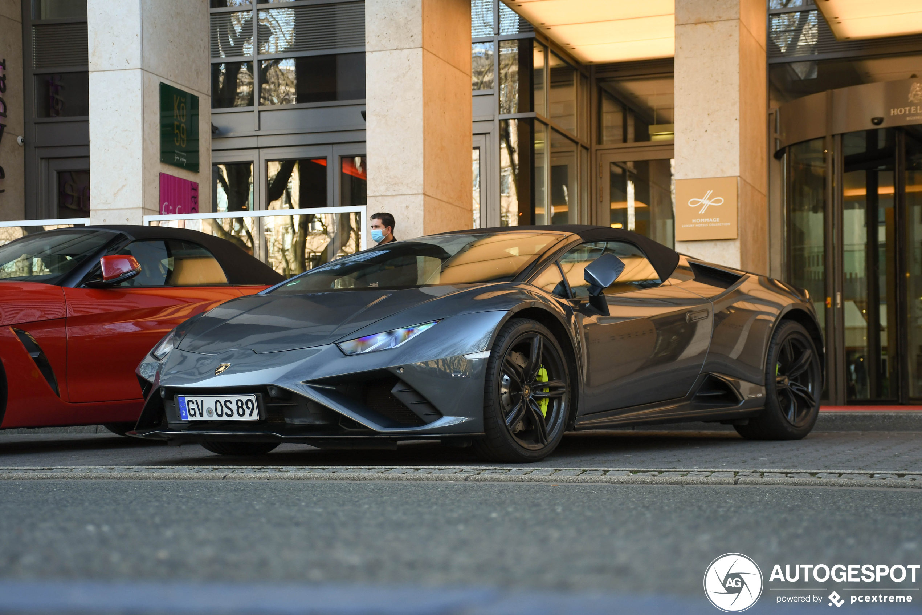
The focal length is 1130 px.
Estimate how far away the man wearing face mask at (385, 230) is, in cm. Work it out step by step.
Edges: (383, 212), (383, 244)
Real size ≈ 27.2 cm
Size in pixels = 244 − 212 = 32 px
Depth = focal length × real size / size in pixels = 1130 × 27.2 / 32 = 960.5 cm
